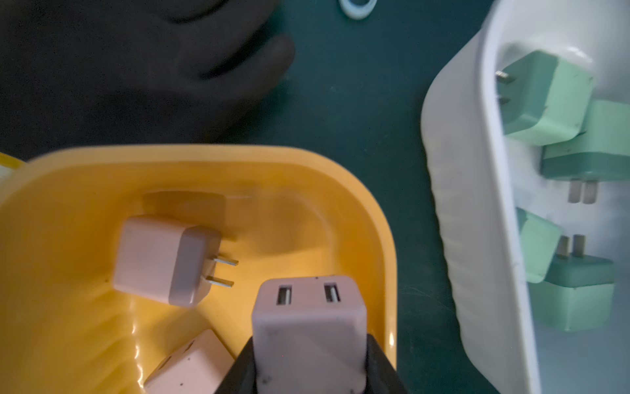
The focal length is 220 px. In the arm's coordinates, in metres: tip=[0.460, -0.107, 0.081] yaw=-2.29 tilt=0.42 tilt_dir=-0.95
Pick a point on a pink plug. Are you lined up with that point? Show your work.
Pink plug: at (308, 327)
Where the gripper would land: (311, 335)
Error right in the picture ~ -0.004 m
Error up in the picture ~ 0.017 m
Picture right, in the arm's axes = (cos(yaw), sin(yaw)) = (cos(-2.29), sin(-2.29)) = (-0.659, -0.752)
Picture up, in the arm's axes = (-sin(yaw), cos(yaw)) = (0.752, -0.659)
Move = error right * picture right + error up * picture up = -0.004 * (-0.659, -0.752) + 0.017 * (0.752, -0.659) = (0.015, -0.008) m
Goal = tip + move = (0.460, -0.107) + (0.015, -0.008) = (0.475, -0.115) m
Distance to move = sqrt(0.015**2 + (-0.008)**2) = 0.017 m
Lined up (within 0.02 m)? 0.017 < 0.02, so yes
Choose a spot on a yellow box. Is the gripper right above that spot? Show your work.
Yellow box: at (204, 153)
Where the gripper would land: (311, 335)
Error right in the picture ~ -0.042 m
Error up in the picture ~ 0.072 m
Picture right, in the arm's axes = (cos(yaw), sin(yaw)) = (cos(-2.29), sin(-2.29)) = (-0.659, -0.752)
Picture up, in the arm's axes = (-sin(yaw), cos(yaw)) = (0.752, -0.659)
Move = error right * picture right + error up * picture up = -0.042 * (-0.659, -0.752) + 0.072 * (0.752, -0.659) = (0.082, -0.016) m
Goal = tip + move = (0.460, -0.107) + (0.082, -0.016) = (0.542, -0.123) m
Distance to move = sqrt(0.082**2 + (-0.016)**2) = 0.084 m
Lined up (within 0.02 m)? 0.084 >= 0.02, so no
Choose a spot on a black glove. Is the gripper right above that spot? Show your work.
Black glove: at (136, 68)
Where the gripper would land: (311, 335)
Error right in the picture ~ -0.083 m
Error up in the picture ~ 0.116 m
Picture right, in the arm's axes = (cos(yaw), sin(yaw)) = (cos(-2.29), sin(-2.29)) = (-0.659, -0.752)
Picture up, in the arm's axes = (-sin(yaw), cos(yaw)) = (0.752, -0.659)
Move = error right * picture right + error up * picture up = -0.083 * (-0.659, -0.752) + 0.116 * (0.752, -0.659) = (0.142, -0.014) m
Goal = tip + move = (0.460, -0.107) + (0.142, -0.014) = (0.602, -0.121) m
Distance to move = sqrt(0.142**2 + (-0.014)**2) = 0.143 m
Lined up (within 0.02 m)? 0.143 >= 0.02, so no
